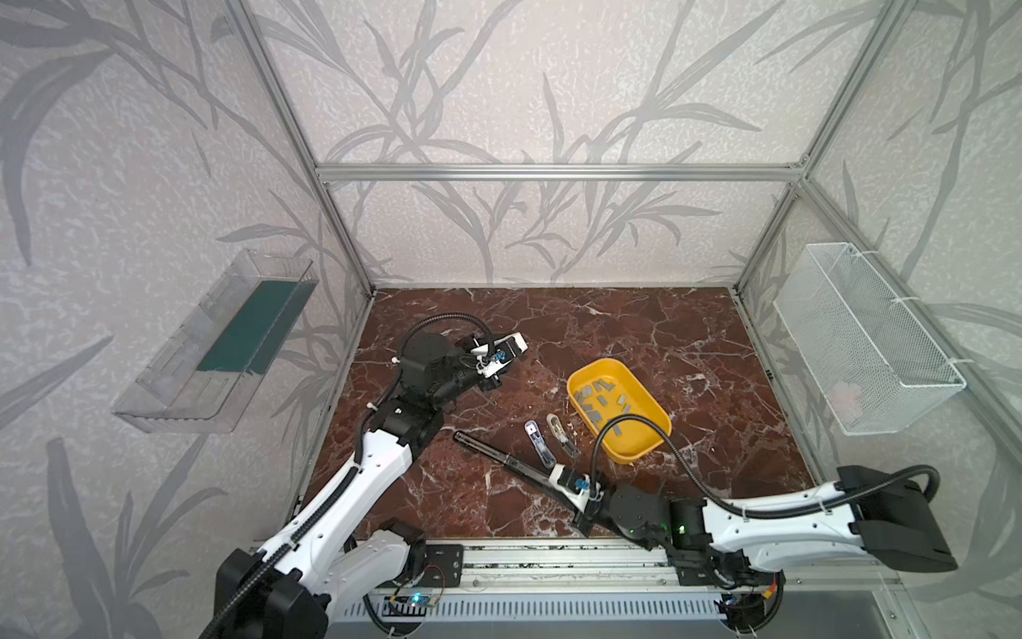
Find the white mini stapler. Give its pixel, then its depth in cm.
(560, 433), 90.7 cm
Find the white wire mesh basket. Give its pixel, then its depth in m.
(894, 382), 0.609 m
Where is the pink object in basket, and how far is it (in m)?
(847, 398), 0.745 m
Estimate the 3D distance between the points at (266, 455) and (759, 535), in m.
0.918
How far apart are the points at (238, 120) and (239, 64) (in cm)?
10.7
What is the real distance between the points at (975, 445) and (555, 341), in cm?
81.6
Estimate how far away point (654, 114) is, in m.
0.886
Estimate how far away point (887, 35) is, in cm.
73.8
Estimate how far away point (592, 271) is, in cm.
125.1
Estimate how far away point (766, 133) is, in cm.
91.9
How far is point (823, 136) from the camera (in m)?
0.889
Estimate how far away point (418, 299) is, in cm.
120.7
